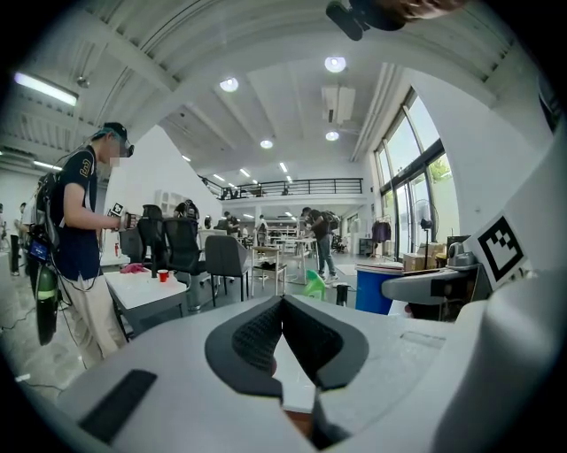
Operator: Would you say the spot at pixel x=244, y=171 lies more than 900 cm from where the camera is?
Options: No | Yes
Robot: No
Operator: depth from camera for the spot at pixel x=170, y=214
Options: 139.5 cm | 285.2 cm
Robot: 285.2 cm
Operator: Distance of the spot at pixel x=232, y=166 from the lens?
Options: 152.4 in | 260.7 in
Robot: 260.7 in
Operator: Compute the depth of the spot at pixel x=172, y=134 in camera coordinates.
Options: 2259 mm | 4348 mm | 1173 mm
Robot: 4348 mm
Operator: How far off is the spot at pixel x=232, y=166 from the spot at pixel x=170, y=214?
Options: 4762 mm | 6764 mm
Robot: 4762 mm
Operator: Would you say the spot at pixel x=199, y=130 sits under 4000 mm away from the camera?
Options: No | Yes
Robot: No
